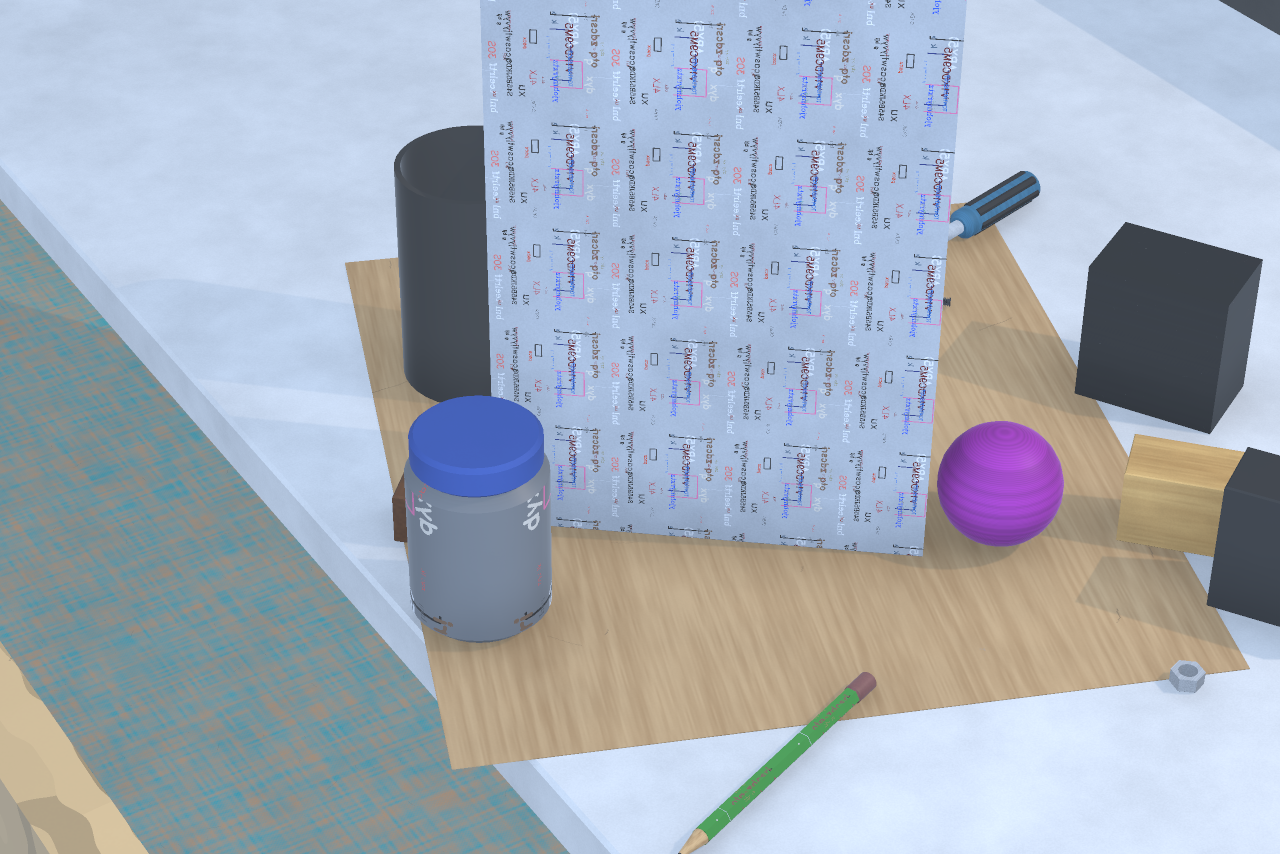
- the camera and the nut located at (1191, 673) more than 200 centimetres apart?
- No.
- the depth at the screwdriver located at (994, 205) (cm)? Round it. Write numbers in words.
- One hundred fifty-two centimetres.
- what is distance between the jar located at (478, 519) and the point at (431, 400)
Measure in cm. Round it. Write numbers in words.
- Twenty-one centimetres.
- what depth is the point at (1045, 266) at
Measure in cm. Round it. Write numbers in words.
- One hundred forty-nine centimetres.
